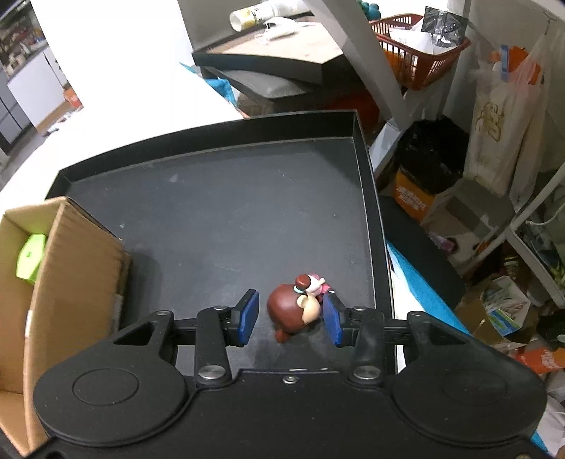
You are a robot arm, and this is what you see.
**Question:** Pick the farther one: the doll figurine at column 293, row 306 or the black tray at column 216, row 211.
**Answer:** the black tray

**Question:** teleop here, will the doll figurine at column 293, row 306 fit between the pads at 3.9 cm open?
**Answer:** yep

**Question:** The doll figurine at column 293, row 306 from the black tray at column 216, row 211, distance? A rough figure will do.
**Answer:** 13 cm

